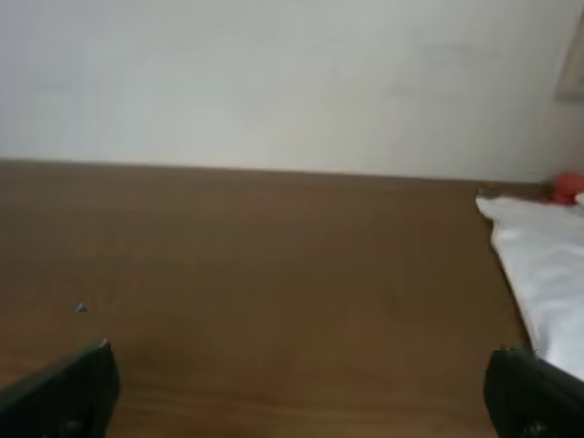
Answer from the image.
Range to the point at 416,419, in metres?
0.263 m

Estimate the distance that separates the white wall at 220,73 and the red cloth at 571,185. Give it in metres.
0.519 m

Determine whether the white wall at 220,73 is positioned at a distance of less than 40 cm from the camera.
nope

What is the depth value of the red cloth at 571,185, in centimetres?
53.8 cm

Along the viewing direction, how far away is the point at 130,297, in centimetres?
36.9 cm

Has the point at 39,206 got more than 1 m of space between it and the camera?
nope

